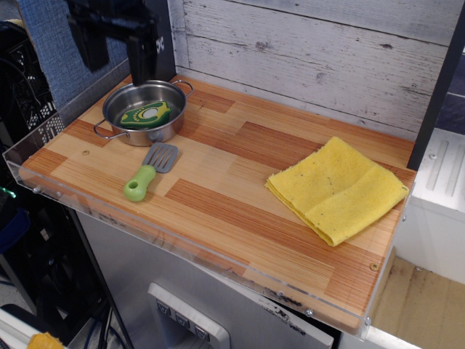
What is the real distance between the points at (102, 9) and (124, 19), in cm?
2.2
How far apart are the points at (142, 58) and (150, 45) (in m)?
0.01
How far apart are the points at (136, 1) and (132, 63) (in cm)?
5.6
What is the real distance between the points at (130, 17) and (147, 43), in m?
0.03
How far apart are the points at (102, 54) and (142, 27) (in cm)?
7.5
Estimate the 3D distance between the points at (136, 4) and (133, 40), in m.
0.04
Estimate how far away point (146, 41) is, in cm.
38.1
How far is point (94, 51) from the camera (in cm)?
42.4
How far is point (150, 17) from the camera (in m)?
0.37
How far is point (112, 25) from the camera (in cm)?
40.0
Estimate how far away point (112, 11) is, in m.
0.37
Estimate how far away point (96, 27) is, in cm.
40.1
